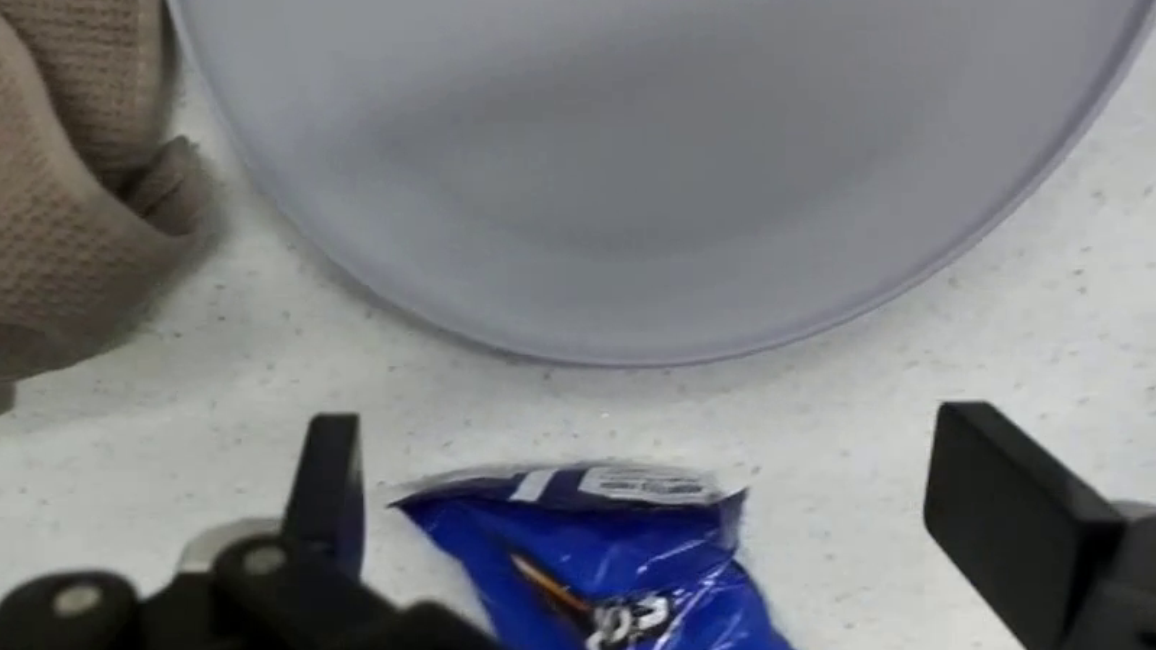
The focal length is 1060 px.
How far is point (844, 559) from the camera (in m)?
0.38
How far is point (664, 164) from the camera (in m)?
0.31
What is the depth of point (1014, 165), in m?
0.30
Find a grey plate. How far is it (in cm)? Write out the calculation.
Pixel: (647, 77)
Endpoints: (211, 93), (1106, 93)
Size in pixels = 1106 - 211 = 895 px
Physical size ≈ 24.9 cm
Depth = focal length * physical size / size in pixels = 1060 * 24.9 / 895 = 29.5 cm
